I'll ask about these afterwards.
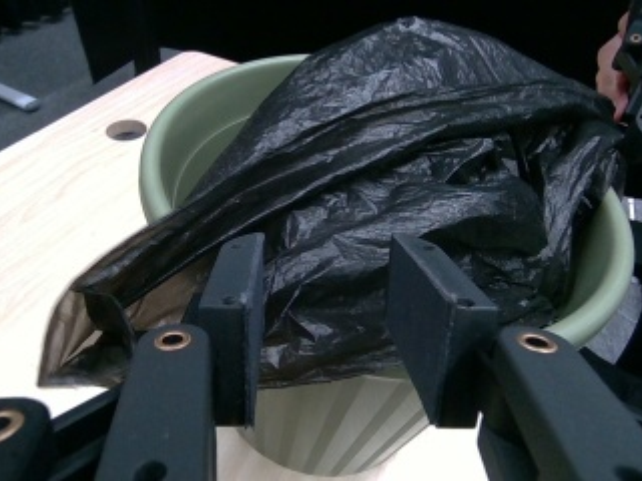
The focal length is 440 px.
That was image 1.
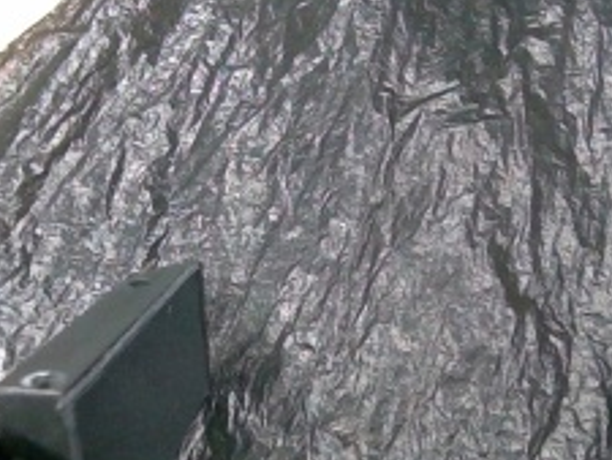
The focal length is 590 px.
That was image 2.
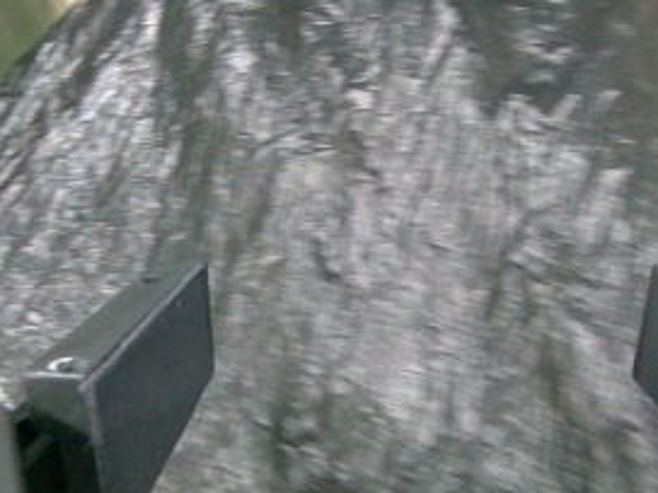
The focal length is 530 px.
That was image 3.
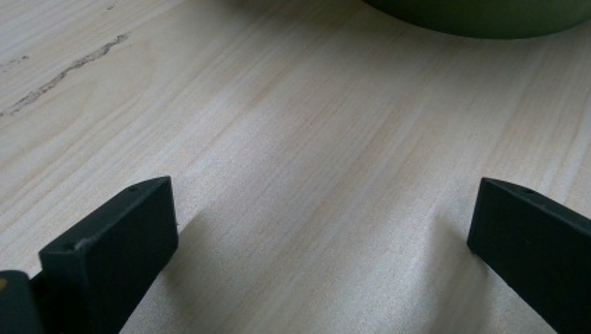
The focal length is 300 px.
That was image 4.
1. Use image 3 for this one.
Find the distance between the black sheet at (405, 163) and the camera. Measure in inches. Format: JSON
{"value_in": 5.9}
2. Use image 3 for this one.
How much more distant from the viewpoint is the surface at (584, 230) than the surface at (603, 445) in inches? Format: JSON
{"value_in": 1.0}
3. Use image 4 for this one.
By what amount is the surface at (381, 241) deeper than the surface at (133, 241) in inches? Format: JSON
{"value_in": 1.3}
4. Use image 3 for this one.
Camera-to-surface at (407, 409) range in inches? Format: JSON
{"value_in": 4.6}
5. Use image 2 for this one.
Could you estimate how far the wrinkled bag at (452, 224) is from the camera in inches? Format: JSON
{"value_in": 4.3}
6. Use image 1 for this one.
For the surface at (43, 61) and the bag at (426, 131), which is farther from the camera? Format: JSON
{"value": "surface at (43, 61)"}
